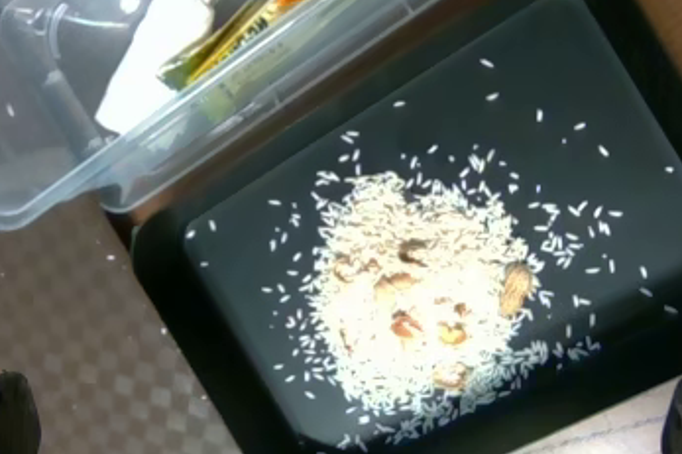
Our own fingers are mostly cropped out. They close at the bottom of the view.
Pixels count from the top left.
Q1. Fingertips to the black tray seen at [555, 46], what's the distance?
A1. Looks like 25.9 centimeters.

